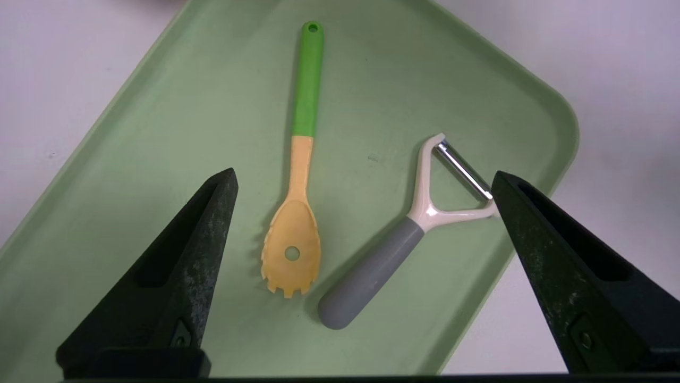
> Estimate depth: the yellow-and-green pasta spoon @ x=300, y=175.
8.5 in.
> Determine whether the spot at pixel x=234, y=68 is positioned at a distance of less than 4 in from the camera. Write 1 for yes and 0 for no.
0
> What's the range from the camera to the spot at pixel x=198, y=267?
3.4 in.
